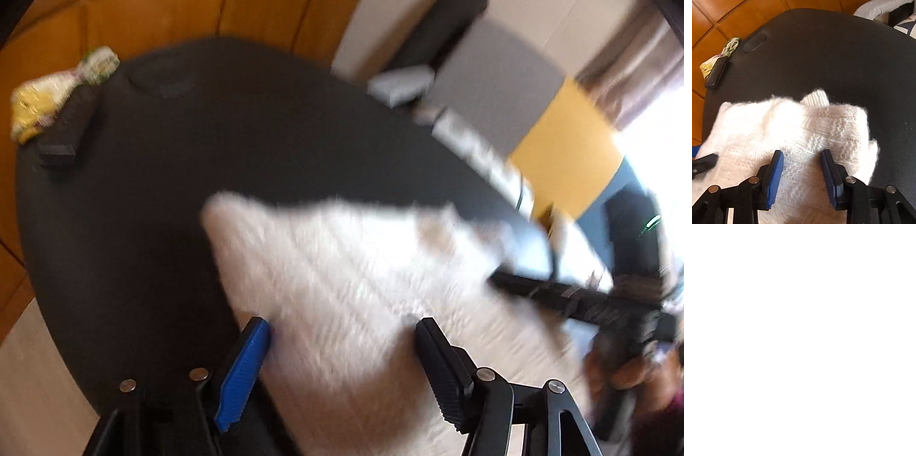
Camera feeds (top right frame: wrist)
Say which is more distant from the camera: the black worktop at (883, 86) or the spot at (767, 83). The spot at (767, 83).
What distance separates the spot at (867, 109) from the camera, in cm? 17.0 cm.
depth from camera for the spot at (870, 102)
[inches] 6.8 in.
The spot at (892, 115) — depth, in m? 0.152 m.
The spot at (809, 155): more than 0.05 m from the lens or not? Yes.
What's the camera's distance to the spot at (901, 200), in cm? 5.1 cm.
